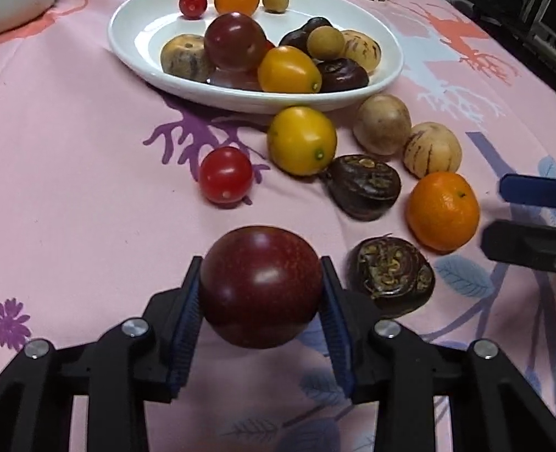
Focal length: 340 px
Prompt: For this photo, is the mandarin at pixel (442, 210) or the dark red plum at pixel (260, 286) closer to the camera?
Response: The dark red plum, I think.

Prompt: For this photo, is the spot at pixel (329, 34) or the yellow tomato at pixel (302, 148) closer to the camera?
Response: The yellow tomato at pixel (302, 148), I think.

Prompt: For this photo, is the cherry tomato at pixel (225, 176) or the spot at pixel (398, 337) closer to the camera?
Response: The spot at pixel (398, 337), I think.

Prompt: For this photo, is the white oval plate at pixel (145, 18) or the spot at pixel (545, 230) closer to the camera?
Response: The spot at pixel (545, 230), I think.

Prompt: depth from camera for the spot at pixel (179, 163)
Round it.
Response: It's 0.19 metres away.

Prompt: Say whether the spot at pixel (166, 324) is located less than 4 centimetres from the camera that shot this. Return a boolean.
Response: False

